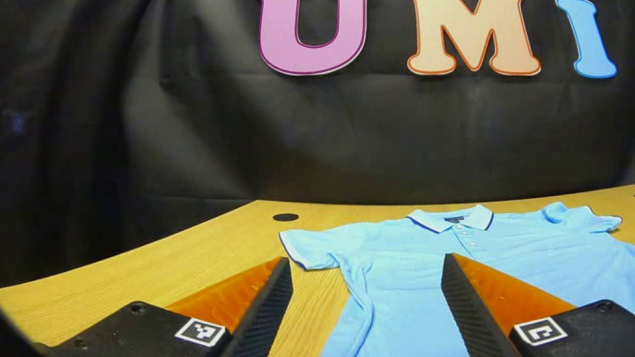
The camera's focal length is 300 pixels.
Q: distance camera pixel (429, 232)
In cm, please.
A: 44.0
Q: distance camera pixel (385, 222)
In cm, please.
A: 51.0
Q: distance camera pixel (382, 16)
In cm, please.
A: 56.5
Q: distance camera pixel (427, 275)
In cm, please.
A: 28.4
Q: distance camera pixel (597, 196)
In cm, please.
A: 44.4
